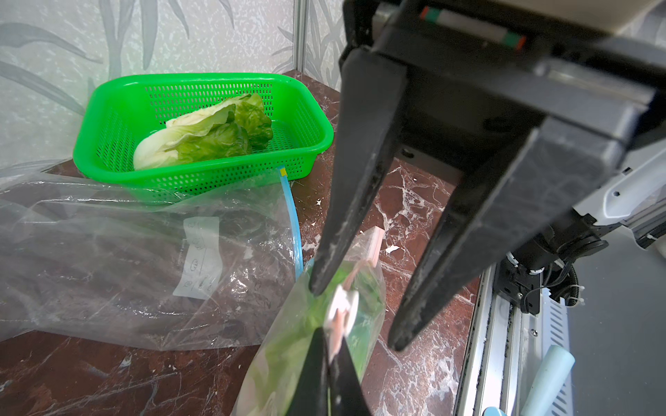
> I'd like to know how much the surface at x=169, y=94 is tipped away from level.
About 81 degrees
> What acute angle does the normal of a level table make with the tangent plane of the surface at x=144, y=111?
About 11 degrees
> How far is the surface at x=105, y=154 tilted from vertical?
About 10 degrees
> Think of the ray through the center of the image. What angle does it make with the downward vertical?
About 41 degrees
